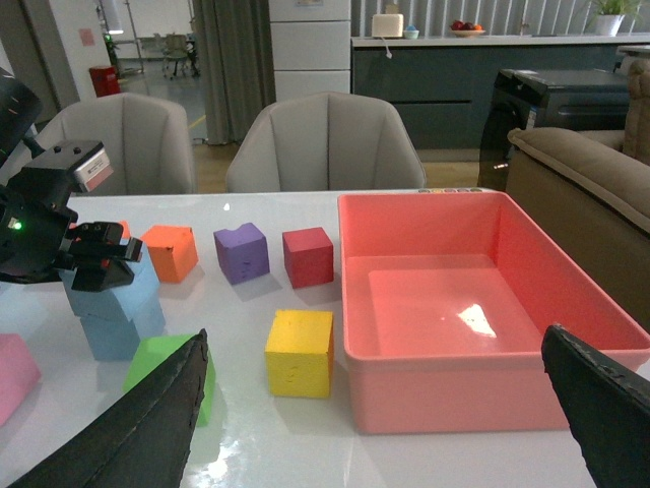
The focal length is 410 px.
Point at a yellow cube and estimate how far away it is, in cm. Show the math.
Position in the image: (299, 351)
Edge pixels: (297, 395), (300, 311)
Size in pixels = √((300 − 297)² + (395 − 311)²) = 84 px
Real size ≈ 8.4 cm
Distance from the camera = focal length × real size / size in pixels = 410 × 8.4 / 84 = 41.0 cm
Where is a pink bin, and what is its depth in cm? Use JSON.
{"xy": [457, 285], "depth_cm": 56.5}
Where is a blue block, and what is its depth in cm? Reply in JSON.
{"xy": [118, 304], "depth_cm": 41.2}
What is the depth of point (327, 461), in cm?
35.4
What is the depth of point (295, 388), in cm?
40.3
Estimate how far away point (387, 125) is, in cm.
100.7
